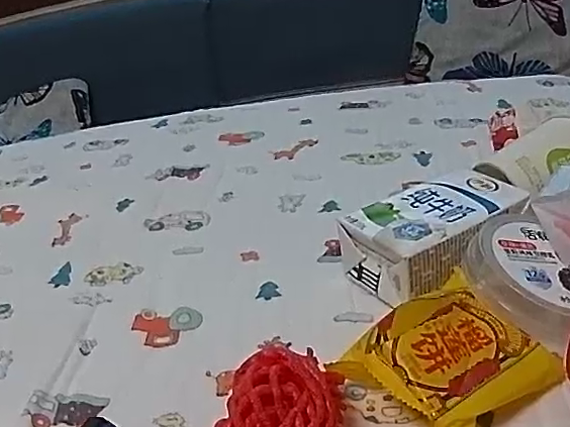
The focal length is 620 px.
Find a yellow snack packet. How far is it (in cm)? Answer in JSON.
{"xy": [438, 351], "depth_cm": 27.2}
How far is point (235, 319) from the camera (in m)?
0.361
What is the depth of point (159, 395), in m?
0.309
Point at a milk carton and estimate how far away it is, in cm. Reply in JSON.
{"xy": [410, 237], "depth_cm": 34.3}
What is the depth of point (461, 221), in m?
0.357
